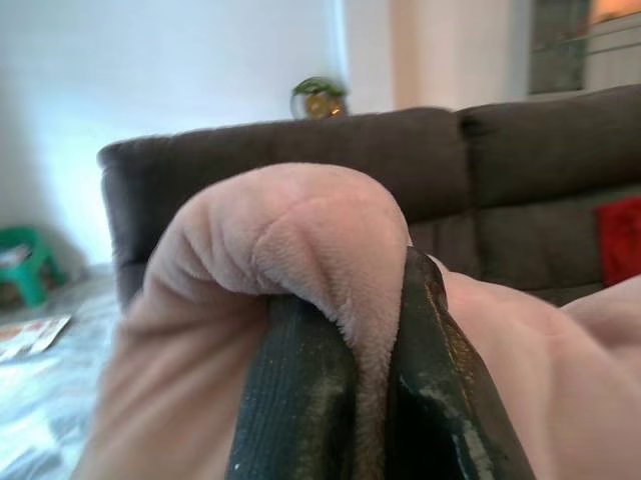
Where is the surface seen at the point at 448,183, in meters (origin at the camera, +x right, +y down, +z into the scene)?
(0.250, -0.102, 0.797)

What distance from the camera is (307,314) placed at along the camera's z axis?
0.065 m

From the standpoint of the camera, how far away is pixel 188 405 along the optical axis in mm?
99

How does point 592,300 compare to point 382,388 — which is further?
point 592,300

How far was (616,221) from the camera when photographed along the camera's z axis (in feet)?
2.719

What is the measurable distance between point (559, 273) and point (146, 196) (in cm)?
83.2

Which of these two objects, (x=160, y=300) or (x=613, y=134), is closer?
(x=160, y=300)

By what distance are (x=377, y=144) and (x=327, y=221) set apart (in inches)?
28.55

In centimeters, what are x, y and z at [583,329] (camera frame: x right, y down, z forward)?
(7.4, 2.7, 11.3)

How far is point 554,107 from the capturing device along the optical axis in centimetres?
85.0

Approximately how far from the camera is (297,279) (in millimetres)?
65

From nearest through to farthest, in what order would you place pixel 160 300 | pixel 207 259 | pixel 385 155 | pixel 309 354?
pixel 309 354
pixel 207 259
pixel 160 300
pixel 385 155

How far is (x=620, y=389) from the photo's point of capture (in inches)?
3.75

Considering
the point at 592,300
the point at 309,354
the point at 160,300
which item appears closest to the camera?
the point at 309,354

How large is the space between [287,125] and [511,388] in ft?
2.394

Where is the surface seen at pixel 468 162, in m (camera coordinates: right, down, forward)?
(0.297, -0.147, 0.817)

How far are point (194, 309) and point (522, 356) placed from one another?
0.082 metres

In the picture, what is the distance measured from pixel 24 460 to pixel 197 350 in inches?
63.83

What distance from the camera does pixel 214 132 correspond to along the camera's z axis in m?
0.775

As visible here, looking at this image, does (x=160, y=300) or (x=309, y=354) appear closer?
(x=309, y=354)

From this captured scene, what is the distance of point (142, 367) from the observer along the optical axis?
4.16 inches

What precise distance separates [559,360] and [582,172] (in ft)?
2.954

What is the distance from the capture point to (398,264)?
69mm
